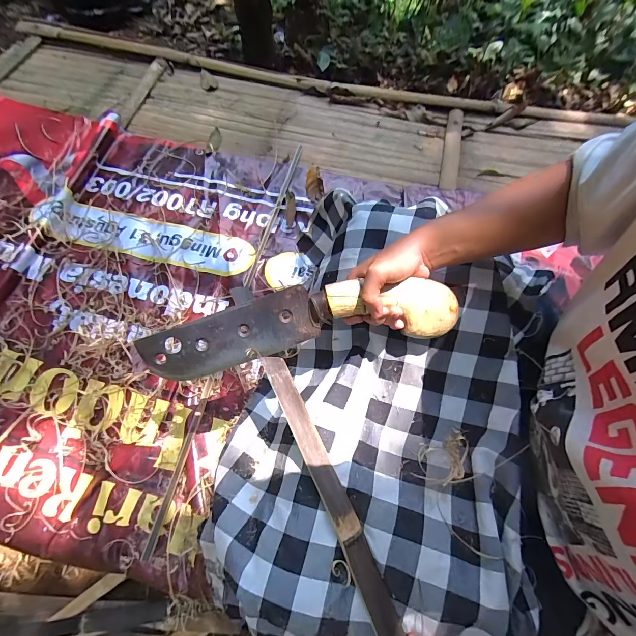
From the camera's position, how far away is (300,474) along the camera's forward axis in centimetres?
36.1

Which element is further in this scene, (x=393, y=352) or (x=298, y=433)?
(x=393, y=352)

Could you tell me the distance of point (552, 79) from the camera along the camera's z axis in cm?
154.2

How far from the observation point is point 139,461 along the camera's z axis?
524 millimetres

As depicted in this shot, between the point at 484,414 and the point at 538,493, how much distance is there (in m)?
0.09

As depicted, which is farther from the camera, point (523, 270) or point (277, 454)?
point (523, 270)

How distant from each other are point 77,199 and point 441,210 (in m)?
0.78

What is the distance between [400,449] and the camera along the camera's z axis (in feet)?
1.29

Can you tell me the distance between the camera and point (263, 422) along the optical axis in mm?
478

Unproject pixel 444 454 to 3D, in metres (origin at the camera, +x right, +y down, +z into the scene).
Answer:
(0.156, 0.168, 0.391)

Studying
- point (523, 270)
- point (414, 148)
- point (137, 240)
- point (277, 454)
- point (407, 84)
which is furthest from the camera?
point (407, 84)

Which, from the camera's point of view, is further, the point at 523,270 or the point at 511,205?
the point at 523,270

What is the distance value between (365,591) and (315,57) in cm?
195.3

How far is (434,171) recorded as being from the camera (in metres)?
0.78

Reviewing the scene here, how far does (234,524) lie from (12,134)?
3.606 feet

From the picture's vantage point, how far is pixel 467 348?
411mm

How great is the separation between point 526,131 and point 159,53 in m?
1.09

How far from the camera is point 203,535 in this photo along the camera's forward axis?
42.5 centimetres

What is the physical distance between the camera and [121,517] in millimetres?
499

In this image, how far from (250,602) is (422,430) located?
0.26 metres

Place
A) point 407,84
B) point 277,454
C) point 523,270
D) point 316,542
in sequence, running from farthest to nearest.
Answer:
1. point 407,84
2. point 523,270
3. point 277,454
4. point 316,542

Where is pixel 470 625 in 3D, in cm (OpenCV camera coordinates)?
(14.7, 29.6, 30.5)

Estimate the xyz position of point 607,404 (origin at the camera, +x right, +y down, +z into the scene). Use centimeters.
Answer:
(24.8, 7.4, 27.2)
